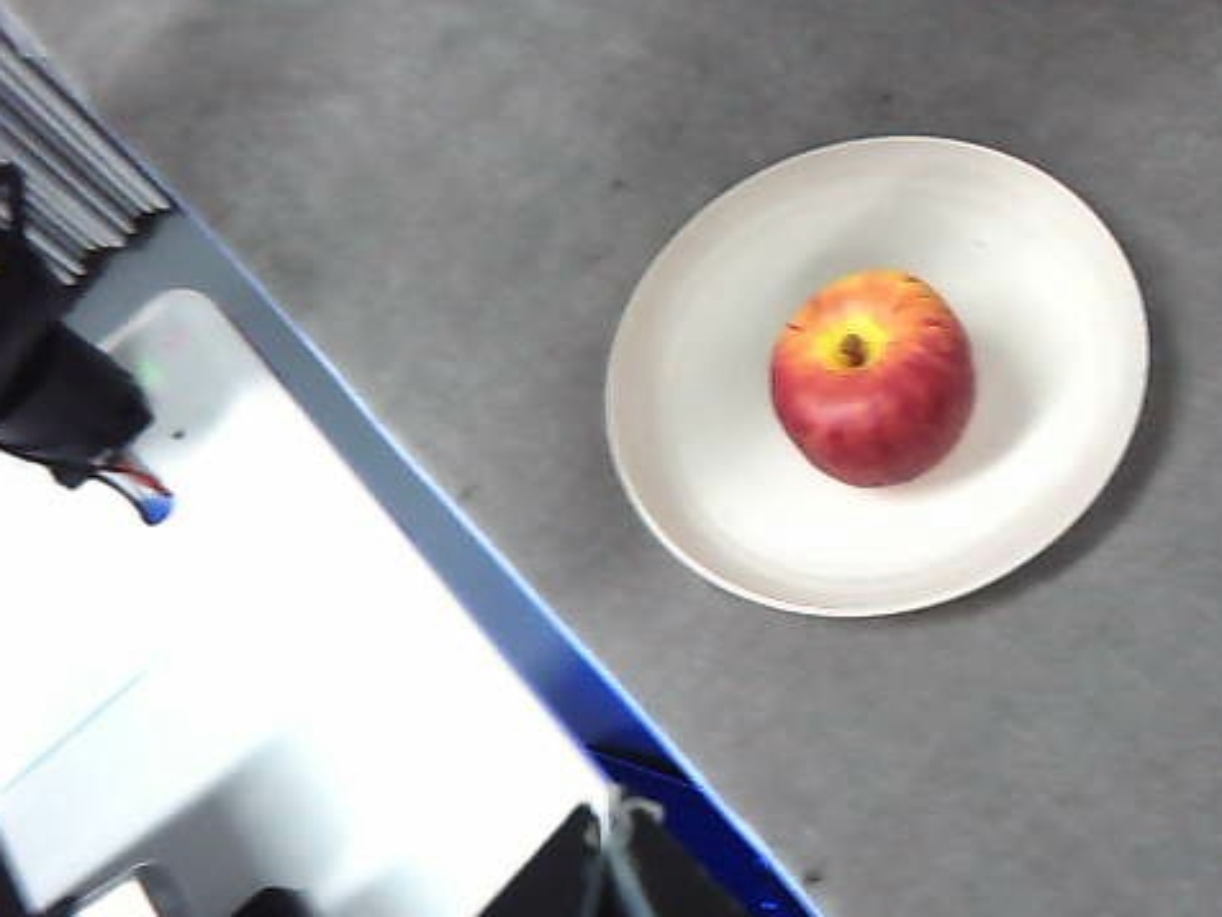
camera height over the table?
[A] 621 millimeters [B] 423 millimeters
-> [B]
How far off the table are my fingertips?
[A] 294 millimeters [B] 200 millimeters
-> [A]
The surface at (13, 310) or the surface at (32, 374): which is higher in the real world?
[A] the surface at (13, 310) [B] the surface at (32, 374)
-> [A]
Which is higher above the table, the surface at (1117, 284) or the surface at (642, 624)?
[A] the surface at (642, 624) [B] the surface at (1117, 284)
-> [B]
